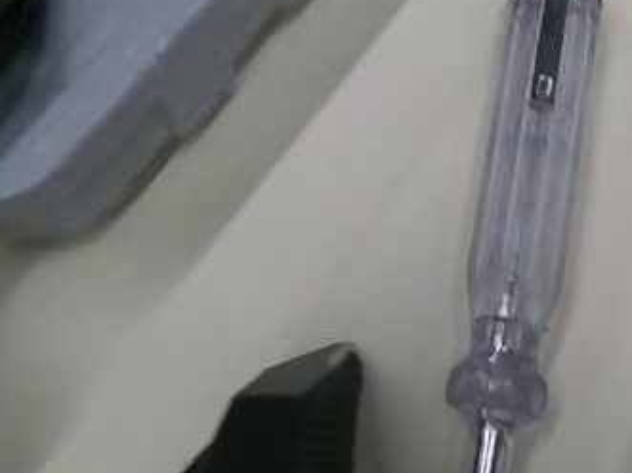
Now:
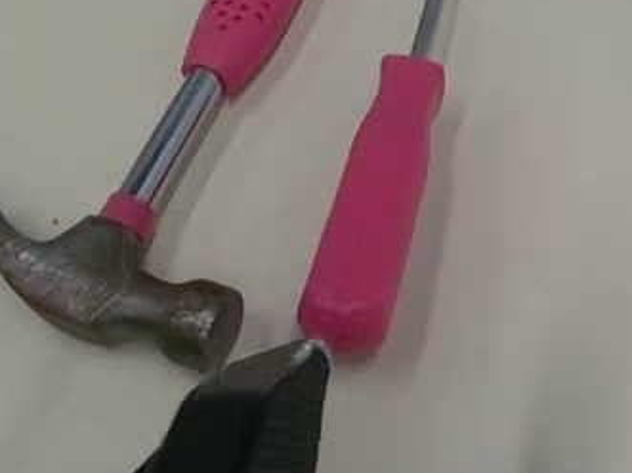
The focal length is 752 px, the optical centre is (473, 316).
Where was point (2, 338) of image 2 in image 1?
out of view
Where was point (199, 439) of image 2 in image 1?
on the gripper
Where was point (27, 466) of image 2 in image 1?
out of view
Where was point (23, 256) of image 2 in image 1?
out of view
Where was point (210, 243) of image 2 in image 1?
out of view
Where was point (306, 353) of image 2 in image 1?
on the gripper
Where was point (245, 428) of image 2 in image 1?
on the gripper
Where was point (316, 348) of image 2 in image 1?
on the gripper
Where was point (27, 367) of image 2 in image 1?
out of view
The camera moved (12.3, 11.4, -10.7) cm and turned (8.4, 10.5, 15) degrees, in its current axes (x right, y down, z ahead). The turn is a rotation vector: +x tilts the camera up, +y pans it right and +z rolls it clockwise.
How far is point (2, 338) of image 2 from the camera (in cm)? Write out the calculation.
Same point in image 1: out of view, so can't triangulate
Depth by eye ≈ 15.9 cm
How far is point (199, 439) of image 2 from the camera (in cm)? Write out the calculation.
Same point in image 1: it moves with the camera, so can't triangulate
Depth by eye ≈ 6.9 cm
